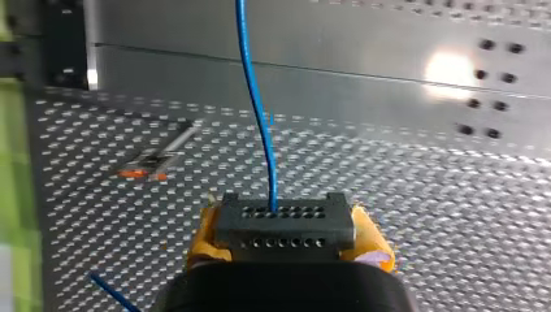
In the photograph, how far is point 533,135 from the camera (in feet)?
1.419

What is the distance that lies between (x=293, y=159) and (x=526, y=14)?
0.923 feet

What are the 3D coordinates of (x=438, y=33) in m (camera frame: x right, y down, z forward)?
(0.166, -0.138, 0.404)

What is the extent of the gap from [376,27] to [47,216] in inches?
17.66

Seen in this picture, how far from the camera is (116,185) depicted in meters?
0.474

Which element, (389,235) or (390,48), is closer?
(390,48)

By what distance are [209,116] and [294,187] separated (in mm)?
129

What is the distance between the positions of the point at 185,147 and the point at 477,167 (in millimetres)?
336

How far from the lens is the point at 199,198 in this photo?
0.474m

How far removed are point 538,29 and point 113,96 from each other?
456 mm

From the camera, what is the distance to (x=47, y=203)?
48.6 centimetres

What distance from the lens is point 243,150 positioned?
17.86 inches

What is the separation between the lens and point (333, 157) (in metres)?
0.451

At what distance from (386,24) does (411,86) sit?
71 millimetres

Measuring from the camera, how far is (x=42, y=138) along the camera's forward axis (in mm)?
459

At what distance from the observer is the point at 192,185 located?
469mm

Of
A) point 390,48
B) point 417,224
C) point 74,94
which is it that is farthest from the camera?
point 417,224

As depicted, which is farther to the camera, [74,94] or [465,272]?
[465,272]

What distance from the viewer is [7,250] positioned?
1.676 feet

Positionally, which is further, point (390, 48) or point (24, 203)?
point (24, 203)

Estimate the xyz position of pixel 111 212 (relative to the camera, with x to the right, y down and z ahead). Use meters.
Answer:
(-0.206, 0.056, 0.486)

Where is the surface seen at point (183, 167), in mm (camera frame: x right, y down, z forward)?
(-111, 0, 463)

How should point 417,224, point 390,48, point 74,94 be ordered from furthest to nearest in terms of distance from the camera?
point 417,224, point 74,94, point 390,48
